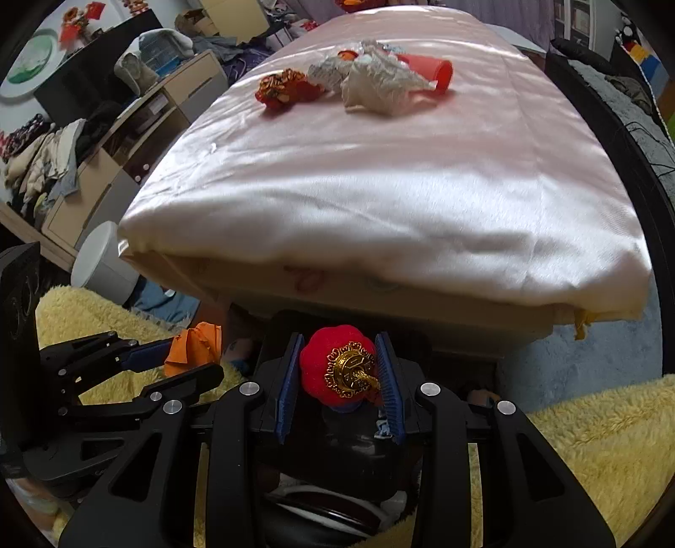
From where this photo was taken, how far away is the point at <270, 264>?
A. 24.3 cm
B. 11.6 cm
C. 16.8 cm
C.

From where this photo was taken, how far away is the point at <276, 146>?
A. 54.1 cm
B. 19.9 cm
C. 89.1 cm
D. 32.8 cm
B.

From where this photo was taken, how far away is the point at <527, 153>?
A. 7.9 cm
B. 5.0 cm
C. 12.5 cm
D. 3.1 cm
C.

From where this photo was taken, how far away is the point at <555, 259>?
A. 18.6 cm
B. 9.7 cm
B.

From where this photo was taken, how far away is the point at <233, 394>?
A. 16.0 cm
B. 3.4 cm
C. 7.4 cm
C.

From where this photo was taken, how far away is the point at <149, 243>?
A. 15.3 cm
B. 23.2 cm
B.

